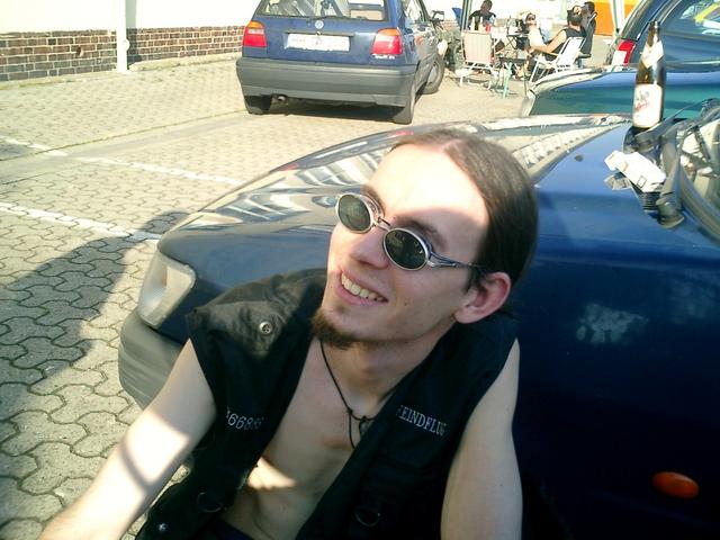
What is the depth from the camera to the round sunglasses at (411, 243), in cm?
74.0
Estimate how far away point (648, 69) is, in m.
1.769
